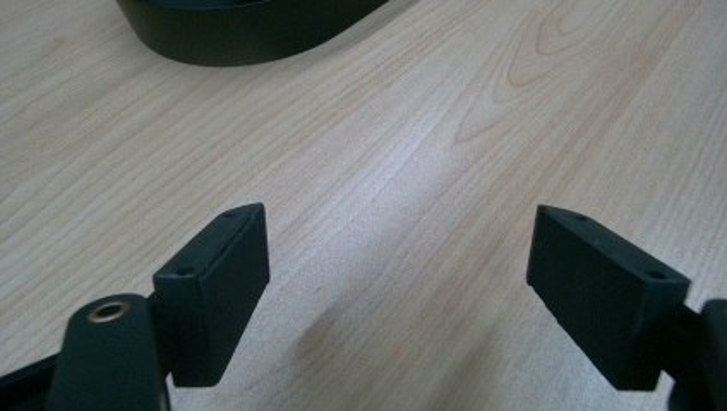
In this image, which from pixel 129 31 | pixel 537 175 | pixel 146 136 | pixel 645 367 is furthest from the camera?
pixel 129 31

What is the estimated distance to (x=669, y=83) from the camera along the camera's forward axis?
0.172 meters

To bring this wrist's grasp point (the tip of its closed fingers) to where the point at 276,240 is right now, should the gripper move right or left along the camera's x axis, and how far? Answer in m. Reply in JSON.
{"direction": "left", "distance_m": 0.042}

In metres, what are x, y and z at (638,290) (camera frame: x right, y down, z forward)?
(0.047, 0.014, 0.063)

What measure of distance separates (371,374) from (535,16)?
204mm

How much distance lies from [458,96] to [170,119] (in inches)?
5.35

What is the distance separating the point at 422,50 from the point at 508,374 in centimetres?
15.6

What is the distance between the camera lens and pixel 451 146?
0.158m

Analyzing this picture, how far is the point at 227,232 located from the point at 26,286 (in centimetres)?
10.5

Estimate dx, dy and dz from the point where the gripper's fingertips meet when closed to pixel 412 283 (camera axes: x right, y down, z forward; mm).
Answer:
(7, 19, 13)

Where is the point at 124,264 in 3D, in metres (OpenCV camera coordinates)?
(-0.087, 0.021, 0.134)

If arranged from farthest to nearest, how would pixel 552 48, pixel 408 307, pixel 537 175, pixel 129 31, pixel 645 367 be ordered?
1. pixel 129 31
2. pixel 552 48
3. pixel 537 175
4. pixel 408 307
5. pixel 645 367

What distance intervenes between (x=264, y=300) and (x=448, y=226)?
7.0 cm

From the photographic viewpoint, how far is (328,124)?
16.8cm

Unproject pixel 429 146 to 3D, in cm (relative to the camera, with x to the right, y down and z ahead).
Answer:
(2.8, -2.5, 15.8)

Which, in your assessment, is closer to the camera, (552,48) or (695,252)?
(695,252)

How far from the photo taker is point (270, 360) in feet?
0.377

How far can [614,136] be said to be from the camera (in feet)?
0.514

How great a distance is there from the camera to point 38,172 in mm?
160

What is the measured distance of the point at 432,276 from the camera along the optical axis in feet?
0.417

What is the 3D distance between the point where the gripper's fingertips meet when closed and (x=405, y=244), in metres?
0.022

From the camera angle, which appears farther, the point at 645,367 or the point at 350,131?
the point at 350,131

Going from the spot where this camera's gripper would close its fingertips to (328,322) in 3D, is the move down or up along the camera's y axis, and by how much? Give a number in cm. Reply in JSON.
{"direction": "down", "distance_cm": 3.0}

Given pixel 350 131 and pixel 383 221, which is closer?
pixel 383 221

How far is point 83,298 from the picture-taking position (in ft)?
0.419

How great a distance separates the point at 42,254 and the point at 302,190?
99mm

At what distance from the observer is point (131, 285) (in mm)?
130
